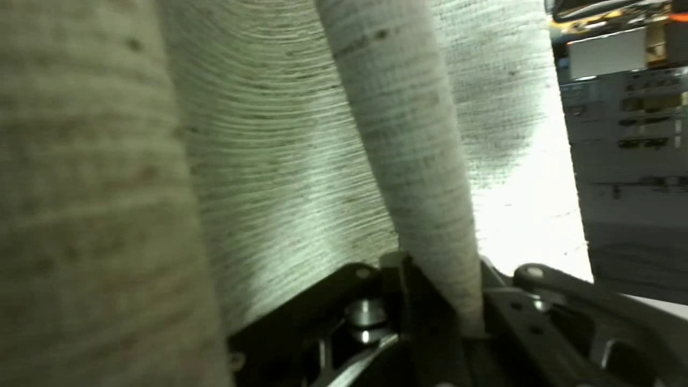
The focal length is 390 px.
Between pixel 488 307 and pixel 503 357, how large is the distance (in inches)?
0.53

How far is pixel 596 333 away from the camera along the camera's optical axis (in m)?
0.103

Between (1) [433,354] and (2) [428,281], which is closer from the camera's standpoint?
(1) [433,354]

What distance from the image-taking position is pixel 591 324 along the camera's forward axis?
0.343ft

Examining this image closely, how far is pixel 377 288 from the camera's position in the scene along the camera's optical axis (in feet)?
0.390

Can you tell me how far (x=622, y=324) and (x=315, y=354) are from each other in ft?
0.254

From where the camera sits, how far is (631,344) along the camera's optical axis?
9.8 centimetres

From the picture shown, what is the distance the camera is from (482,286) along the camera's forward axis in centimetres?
10.9

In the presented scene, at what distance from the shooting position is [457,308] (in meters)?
0.105

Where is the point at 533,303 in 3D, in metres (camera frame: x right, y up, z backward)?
(0.047, -0.027, -0.099)

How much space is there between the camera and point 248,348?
89 millimetres

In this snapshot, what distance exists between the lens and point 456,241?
102mm

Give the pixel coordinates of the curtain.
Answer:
(407,134)

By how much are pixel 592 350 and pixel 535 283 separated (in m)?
0.021

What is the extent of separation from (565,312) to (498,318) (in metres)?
0.029

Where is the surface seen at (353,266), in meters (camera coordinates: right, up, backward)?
(0.002, -0.022, -0.121)
